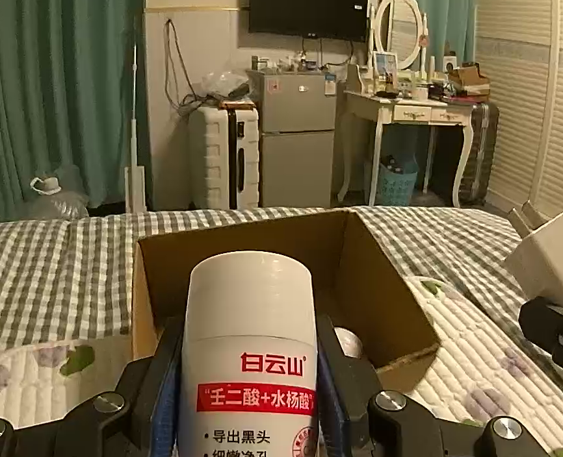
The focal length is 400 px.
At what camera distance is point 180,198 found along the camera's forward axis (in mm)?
2310

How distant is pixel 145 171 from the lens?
2.18 meters

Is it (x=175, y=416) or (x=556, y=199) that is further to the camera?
(x=556, y=199)

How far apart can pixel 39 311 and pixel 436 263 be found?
51.0 centimetres

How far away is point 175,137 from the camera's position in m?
2.16

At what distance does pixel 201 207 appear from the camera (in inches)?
81.37

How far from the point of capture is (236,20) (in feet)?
6.52

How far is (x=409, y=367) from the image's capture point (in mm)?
265

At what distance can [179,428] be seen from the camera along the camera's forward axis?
0.279 feet

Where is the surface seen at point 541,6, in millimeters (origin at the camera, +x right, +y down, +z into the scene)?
(1678, -1373, 1840)

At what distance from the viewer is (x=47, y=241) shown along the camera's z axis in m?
0.49

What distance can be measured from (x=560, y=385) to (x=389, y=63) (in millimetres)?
2260

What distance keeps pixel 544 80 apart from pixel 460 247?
2192 mm

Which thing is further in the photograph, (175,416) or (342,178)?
(342,178)

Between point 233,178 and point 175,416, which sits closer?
point 175,416

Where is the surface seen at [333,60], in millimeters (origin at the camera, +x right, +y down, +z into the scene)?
(324, -1002, 2242)

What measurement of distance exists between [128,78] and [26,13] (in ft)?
2.37
